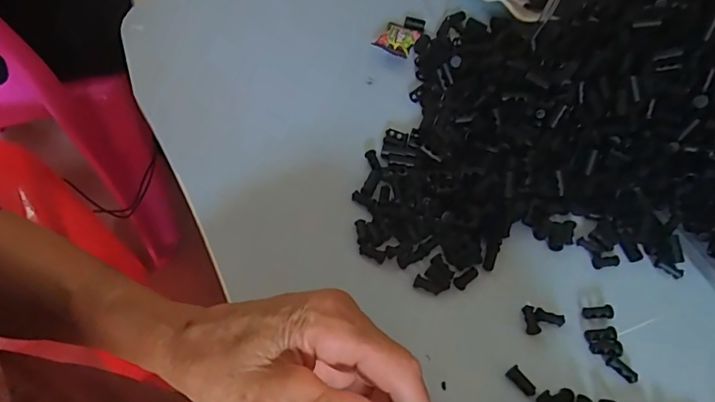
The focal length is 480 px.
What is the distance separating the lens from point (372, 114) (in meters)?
0.42

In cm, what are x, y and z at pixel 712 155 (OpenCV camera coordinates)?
(22.5, -2.9, 30.5)

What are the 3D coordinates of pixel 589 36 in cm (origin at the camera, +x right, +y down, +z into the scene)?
(16.5, -11.7, 34.3)

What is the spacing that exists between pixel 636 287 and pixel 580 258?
36 mm

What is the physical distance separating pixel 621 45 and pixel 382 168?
18.6cm

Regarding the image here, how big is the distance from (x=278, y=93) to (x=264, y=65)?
0.03 m

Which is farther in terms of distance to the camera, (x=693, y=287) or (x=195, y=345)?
(x=693, y=287)

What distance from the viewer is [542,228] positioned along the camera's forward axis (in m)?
0.31

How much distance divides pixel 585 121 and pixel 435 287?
0.16m

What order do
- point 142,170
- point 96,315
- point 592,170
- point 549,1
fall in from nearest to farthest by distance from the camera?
point 96,315 → point 592,170 → point 549,1 → point 142,170

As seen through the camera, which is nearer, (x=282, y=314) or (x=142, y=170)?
(x=282, y=314)

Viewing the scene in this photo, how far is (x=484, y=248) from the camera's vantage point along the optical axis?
301mm

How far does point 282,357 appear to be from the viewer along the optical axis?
20.5cm

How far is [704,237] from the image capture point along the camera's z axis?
12.00 inches

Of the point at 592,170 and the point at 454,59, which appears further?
the point at 454,59

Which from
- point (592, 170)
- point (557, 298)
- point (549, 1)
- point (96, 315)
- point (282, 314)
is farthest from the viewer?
point (549, 1)

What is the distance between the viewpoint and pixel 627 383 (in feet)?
0.85

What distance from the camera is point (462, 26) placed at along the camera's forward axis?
0.43m

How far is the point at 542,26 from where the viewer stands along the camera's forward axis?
35.8 centimetres

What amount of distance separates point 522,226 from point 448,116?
102 millimetres

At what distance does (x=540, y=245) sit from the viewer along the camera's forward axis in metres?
0.31

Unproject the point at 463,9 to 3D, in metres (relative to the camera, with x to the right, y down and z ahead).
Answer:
(0.096, -0.173, 0.435)

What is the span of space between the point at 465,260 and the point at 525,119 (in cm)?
11.7
